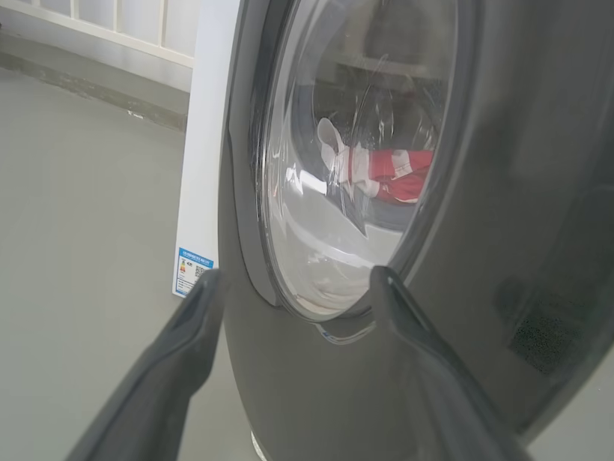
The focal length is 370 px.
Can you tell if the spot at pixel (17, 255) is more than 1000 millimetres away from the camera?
no
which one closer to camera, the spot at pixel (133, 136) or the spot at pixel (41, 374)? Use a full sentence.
In the depth comparison of the spot at pixel (133, 136) and the spot at pixel (41, 374), the closer one is the spot at pixel (41, 374).
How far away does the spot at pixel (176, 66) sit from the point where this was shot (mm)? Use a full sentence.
In this image, the depth of the spot at pixel (176, 66) is roughly 1229 millimetres.
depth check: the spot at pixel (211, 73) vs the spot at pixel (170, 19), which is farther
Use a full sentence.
Between the spot at pixel (211, 73) and the spot at pixel (170, 19), the object deeper in the scene is the spot at pixel (170, 19).
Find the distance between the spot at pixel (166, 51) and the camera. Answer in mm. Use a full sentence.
From where the picture was taken, the spot at pixel (166, 51) is about 1166 millimetres away.
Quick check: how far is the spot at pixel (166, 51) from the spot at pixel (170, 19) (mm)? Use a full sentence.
The distance from the spot at pixel (166, 51) to the spot at pixel (170, 19) is 94 millimetres.
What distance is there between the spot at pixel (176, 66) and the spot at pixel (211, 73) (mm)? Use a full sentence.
The spot at pixel (176, 66) and the spot at pixel (211, 73) sit about 914 millimetres from each other.
